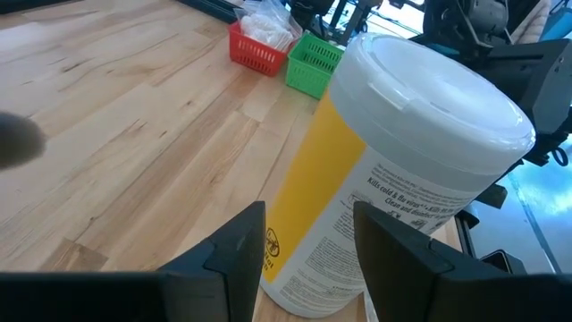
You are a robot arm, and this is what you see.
Between pixel x=72, y=171 and pixel x=97, y=241, the one lying at greater depth is pixel x=72, y=171.
Of pixel x=311, y=80 and pixel x=70, y=269, the one sitting further away is pixel x=311, y=80.
Pixel x=46, y=224 sits 0.241 m from the camera.
Pixel x=173, y=225 sits 0.277 m from the camera.
Pixel x=97, y=241 and pixel x=173, y=225 sit about 0.062 m from each other.
Pixel x=172, y=216 appears at a camera distance of 0.282 m.
